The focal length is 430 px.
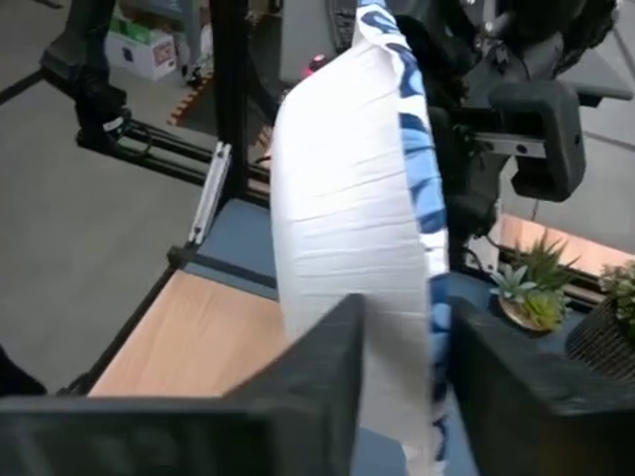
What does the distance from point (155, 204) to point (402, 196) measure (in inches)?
74.79

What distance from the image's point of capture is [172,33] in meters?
2.127

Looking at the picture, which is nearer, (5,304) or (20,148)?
(5,304)

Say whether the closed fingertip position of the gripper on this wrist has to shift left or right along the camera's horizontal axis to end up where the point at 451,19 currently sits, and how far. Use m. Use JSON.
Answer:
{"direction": "right", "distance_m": 0.054}

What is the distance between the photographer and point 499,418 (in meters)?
0.066

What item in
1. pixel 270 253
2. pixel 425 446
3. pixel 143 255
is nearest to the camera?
pixel 425 446

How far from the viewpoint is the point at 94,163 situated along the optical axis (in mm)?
1975

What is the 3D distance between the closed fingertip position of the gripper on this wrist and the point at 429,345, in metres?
0.011

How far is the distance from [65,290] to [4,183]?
0.614 metres

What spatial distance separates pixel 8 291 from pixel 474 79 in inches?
68.26

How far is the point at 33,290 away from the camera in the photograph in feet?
5.103

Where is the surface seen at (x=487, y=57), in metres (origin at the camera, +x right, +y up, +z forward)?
(0.103, 0.110, 0.249)

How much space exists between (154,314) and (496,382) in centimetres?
39.3

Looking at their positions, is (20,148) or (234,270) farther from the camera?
(20,148)

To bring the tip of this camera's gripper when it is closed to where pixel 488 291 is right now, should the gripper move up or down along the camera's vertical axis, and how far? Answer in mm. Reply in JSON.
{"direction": "down", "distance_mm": 69}

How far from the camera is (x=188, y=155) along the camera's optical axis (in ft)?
2.480

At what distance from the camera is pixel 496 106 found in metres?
0.221

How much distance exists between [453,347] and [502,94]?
17.6 cm

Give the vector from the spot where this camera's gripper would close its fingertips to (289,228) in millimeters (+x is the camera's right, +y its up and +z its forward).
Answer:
(-31, 22, 13)

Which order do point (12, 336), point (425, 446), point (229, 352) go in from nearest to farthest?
point (425, 446), point (229, 352), point (12, 336)

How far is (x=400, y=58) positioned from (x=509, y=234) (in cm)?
70.7

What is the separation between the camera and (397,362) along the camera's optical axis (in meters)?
0.106

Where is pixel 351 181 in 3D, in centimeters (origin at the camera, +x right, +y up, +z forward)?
(0.9, 1.4, 10.7)

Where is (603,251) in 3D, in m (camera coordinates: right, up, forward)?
(0.539, -0.026, 0.743)

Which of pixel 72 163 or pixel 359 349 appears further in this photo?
pixel 72 163

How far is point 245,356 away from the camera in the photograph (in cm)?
39.7

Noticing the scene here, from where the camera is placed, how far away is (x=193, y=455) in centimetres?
3.5
